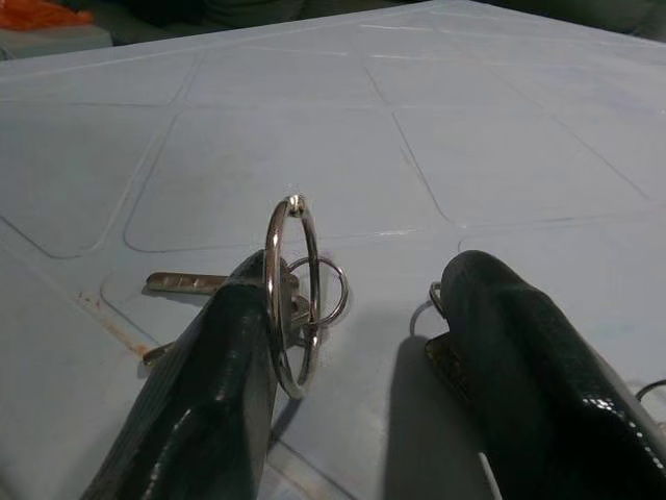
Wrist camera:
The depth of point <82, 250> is 11.9 cm.
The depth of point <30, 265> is 11.3 cm.
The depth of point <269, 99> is 22.0 cm.
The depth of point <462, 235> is 14.6 cm.
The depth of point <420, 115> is 22.9 cm.
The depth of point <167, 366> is 6.8 cm.
